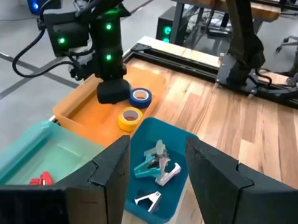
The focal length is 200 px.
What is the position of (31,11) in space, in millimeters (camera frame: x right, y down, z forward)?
(-1829, -1558, 3028)

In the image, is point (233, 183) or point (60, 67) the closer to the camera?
point (233, 183)

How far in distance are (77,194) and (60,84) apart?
206.1 cm

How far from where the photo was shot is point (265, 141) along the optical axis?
51.8 centimetres

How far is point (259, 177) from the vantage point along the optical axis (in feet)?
0.215

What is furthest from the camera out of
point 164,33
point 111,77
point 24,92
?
point 164,33

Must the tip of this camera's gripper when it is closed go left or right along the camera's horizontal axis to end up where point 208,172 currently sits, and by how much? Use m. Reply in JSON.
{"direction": "right", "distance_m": 0.018}

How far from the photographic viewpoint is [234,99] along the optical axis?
629mm

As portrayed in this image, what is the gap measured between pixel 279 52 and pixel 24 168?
128.76 inches

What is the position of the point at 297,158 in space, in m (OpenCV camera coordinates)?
(0.353, 0.111, 0.491)

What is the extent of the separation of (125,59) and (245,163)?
0.486 m

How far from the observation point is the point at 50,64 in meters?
2.120

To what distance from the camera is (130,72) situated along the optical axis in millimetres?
612

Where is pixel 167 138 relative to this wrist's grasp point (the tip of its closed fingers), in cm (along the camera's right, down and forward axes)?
(3.5, 3.9, 34.6)

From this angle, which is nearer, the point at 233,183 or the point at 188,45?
the point at 233,183

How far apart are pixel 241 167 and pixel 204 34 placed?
2928mm

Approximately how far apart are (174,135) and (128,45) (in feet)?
7.682

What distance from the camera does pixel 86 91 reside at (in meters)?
0.533

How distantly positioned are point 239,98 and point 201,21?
7.442 feet

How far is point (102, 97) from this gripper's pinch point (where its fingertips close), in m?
0.287

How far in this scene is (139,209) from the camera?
0.311 m

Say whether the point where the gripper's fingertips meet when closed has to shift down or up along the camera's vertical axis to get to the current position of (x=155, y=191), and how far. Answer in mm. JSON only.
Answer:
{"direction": "down", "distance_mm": 131}

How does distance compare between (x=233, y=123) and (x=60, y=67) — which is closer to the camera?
(x=233, y=123)

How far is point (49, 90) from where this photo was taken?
1826 mm

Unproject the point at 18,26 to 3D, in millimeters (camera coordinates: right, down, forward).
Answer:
(-1791, -1167, 2673)

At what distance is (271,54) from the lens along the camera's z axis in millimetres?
2739

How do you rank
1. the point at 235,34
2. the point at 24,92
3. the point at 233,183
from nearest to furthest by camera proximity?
the point at 233,183 < the point at 235,34 < the point at 24,92
